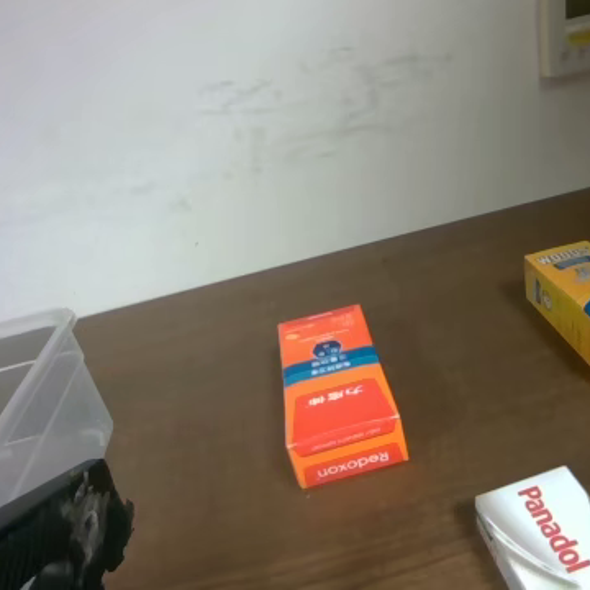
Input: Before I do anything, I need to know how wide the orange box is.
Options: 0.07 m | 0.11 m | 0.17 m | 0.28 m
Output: 0.07 m
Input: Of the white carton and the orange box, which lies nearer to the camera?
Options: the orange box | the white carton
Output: the white carton
